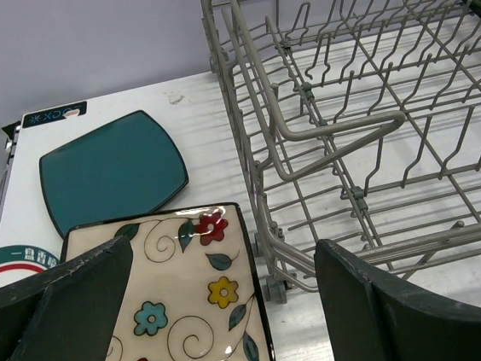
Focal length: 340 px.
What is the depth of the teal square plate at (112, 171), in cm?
44.6
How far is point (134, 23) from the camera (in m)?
0.49
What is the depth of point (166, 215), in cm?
39.7
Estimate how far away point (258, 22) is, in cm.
52.8
